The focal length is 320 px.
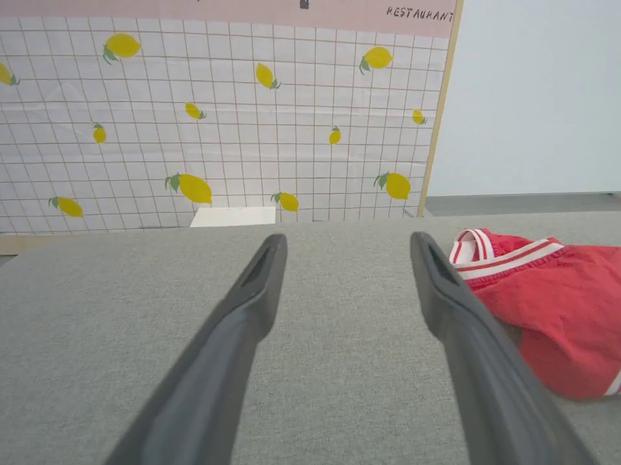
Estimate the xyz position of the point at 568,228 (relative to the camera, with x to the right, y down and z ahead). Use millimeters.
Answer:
(374, -6, 427)

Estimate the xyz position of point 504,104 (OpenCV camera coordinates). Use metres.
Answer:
(0.610, -0.404, 0.936)

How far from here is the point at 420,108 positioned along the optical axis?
0.761 metres

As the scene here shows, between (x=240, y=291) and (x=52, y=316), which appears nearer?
(x=240, y=291)

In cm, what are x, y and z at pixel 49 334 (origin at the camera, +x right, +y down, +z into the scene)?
(-20.8, 8.2, 26.4)

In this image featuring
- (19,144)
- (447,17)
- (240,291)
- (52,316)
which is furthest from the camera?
(19,144)

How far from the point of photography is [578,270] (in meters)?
0.218

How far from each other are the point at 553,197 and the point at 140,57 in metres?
1.427

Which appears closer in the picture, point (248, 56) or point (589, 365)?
point (589, 365)

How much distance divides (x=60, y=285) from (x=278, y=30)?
0.611 metres

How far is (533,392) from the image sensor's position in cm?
5.6

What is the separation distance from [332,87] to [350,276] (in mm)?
558

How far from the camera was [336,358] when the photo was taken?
0.773 ft

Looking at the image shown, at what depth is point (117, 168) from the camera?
30.92 inches

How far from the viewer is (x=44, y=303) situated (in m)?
0.295

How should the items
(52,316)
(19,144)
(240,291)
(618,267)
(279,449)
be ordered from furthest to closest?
(19,144) → (52,316) → (618,267) → (279,449) → (240,291)

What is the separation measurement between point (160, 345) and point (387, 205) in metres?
0.744

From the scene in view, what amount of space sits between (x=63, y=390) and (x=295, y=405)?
0.519 ft

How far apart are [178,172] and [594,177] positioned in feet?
4.706

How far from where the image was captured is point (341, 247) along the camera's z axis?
0.360 meters

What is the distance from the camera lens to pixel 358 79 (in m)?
0.717

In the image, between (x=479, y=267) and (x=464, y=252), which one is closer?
(x=479, y=267)

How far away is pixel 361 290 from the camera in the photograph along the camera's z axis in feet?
0.973
